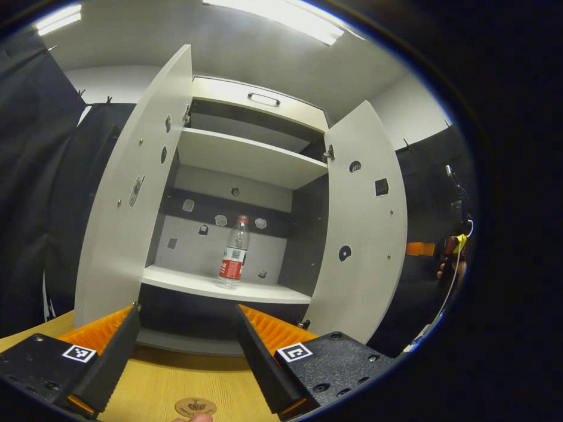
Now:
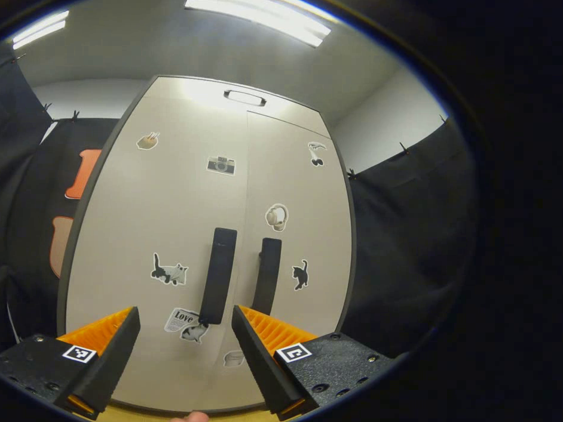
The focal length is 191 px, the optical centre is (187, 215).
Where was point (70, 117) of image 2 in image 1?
[103, 102]
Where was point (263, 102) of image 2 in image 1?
[277, 103]
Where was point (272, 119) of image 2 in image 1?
[284, 118]
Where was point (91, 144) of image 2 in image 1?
hidden
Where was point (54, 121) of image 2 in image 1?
[88, 105]
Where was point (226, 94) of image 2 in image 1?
[249, 96]
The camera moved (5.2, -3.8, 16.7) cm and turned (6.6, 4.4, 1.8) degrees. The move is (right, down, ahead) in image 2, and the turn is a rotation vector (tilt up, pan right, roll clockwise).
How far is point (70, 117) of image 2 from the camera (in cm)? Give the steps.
In image 1: (103, 102)
Lens distortion: too large to triangulate
Depth ≈ 96.0 cm
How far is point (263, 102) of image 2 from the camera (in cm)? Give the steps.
In image 1: (277, 103)
Lens distortion: too large to triangulate
Depth ≈ 40.5 cm
